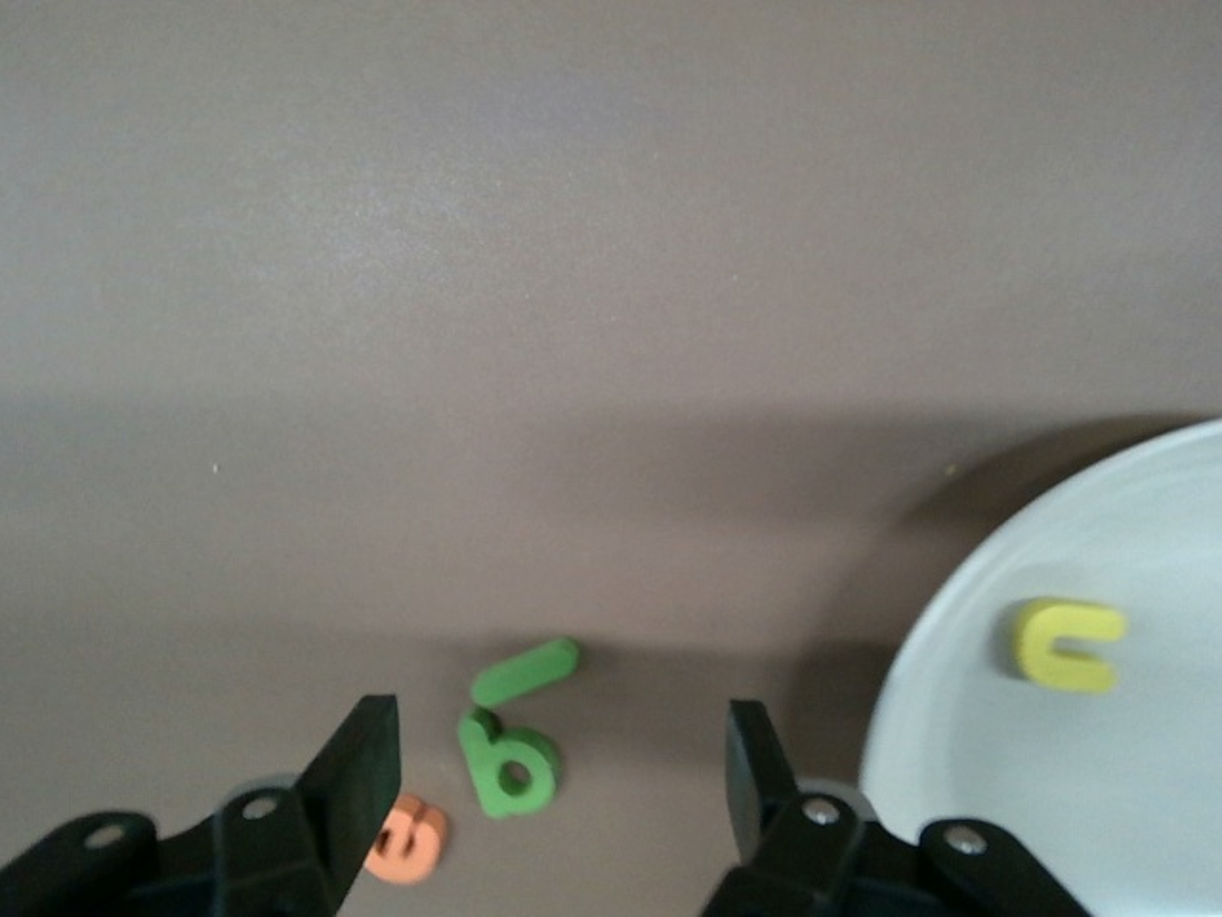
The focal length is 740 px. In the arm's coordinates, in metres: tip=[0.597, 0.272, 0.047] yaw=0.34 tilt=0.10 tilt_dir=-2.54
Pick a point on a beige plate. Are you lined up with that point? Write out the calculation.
Beige plate: pixel (1146, 822)
Where the gripper would land: (593, 644)
Offset right in the image ≈ 0.156 m
Offset up in the image ≈ -0.048 m
Image right, in the arm's axes = (cos(yaw), sin(yaw)) = (cos(0.34), sin(0.34)) = (0.943, 0.333)
Image up, in the arm's axes = (-sin(yaw), cos(yaw)) = (-0.333, 0.943)
Move = offset right × image right + offset up × image up = 0.156 × (0.943, 0.333) + (-0.048) × (-0.333, 0.943) = (0.163, 0.007) m
New position = tip + move = (0.597, 0.272) + (0.163, 0.007) = (0.760, 0.279) m
Length of the move = √(0.163² + 0.007²) = 0.163 m
Lined up (within 0.02 m)? 0.163 ≥ 0.02, so no
